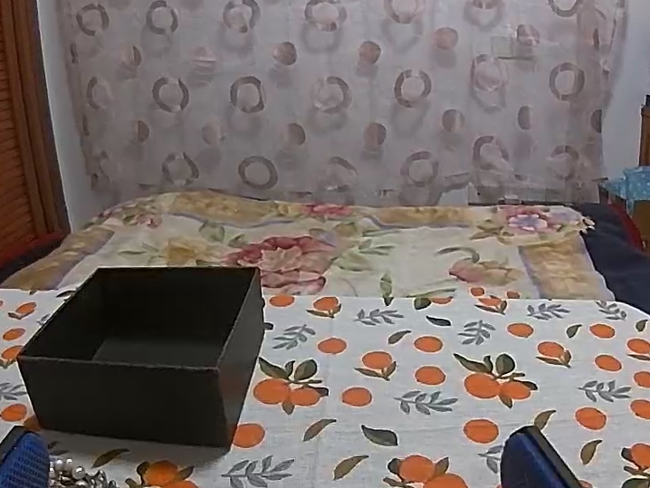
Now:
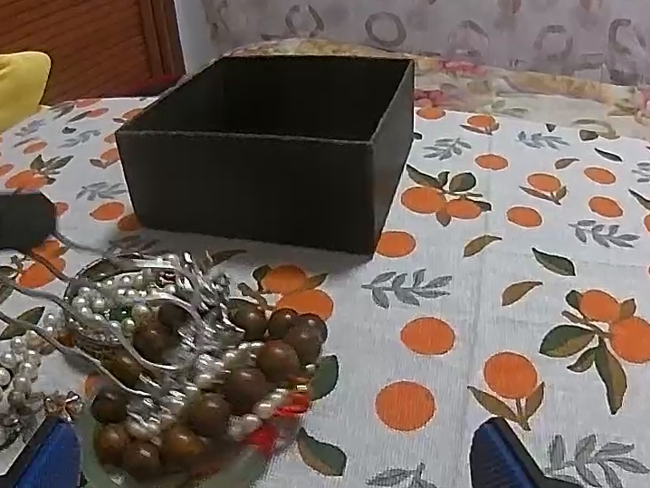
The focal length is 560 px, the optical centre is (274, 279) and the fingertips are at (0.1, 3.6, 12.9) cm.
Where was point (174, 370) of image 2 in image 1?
out of view
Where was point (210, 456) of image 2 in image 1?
out of view
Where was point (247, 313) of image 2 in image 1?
out of view
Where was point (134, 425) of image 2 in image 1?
out of view
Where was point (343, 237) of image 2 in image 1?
[204, 435]
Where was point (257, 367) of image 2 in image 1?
out of view
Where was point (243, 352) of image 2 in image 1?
out of view
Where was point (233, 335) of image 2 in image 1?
out of view
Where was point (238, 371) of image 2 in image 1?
out of view
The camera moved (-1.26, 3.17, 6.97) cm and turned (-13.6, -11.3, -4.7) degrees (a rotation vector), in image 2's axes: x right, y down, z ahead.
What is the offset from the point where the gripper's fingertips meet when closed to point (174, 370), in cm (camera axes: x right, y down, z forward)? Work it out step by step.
Match in image 1: out of view, so can't triangulate
Estimated depth ≈ 17.6 cm
Right of the camera = (x - centre x) * depth / focal length = (174 - 274) * 17.6 / 560 = -3.1 cm
Down from the camera = (y - centre y) * depth / focal length = (370 - 279) * 17.6 / 560 = 2.9 cm
Offset = (right, down, depth) - fingertips = (-3.1, 2.9, 17.6) - (0.1, 3.6, 12.9) = (-3.2, -0.7, 4.7) cm
Between the fingers? no
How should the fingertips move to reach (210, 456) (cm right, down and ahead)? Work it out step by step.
Match in image 1: out of view, so can't triangulate
Estimated depth ≈ 16.4 cm
Right of the camera ≈ -2.0 cm
Down from the camera ≈ 5.4 cm
Offset = (right, down, depth) - fingertips = (-2.0, 5.4, 16.4) - (0.1, 3.6, 12.9) = (-2.1, 1.8, 3.5) cm
Between the fingers? no
